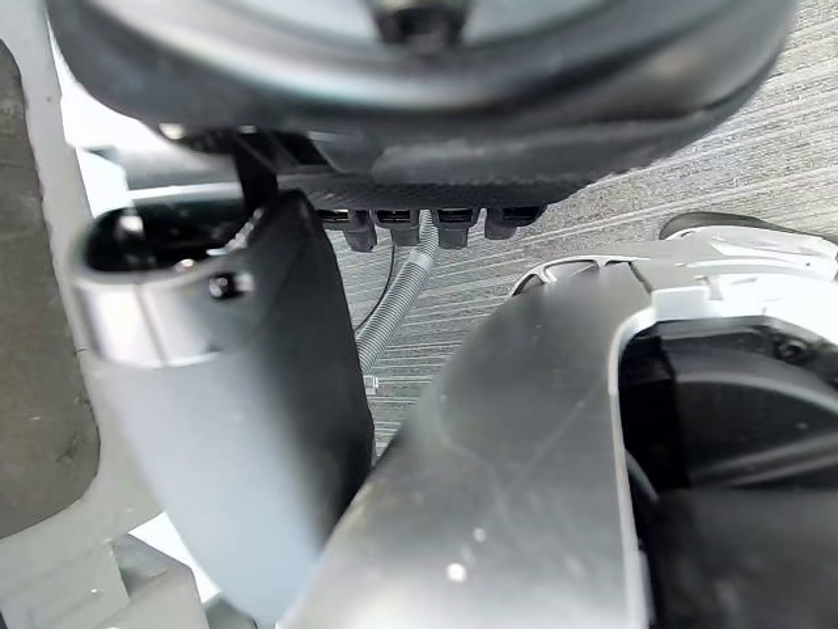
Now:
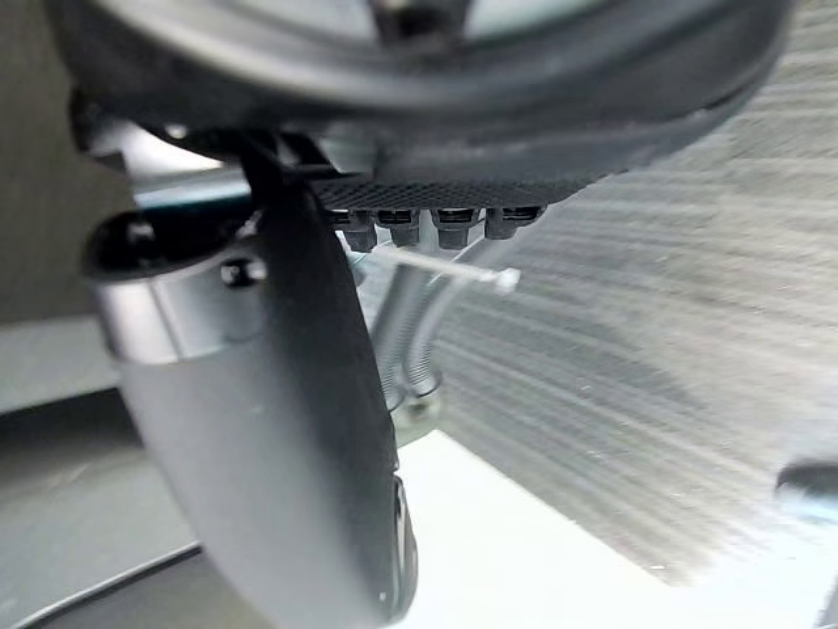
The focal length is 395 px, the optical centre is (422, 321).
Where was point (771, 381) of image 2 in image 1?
hidden
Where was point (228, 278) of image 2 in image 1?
on the gripper
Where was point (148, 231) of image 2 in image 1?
on the gripper
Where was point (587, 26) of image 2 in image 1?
on the gripper
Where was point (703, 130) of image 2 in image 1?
on the gripper
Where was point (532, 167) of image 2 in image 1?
on the gripper
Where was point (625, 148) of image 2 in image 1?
on the gripper
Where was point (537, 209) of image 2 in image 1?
on the gripper
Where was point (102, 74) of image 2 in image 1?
on the gripper
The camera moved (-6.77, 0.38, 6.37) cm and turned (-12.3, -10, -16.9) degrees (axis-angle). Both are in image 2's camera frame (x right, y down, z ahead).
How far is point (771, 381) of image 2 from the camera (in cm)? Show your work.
In image 1: hidden, so can't triangulate
Depth ~ 53.4 cm
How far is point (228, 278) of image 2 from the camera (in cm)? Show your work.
In image 1: it moves with the camera, so can't triangulate
Depth ~ 5.0 cm
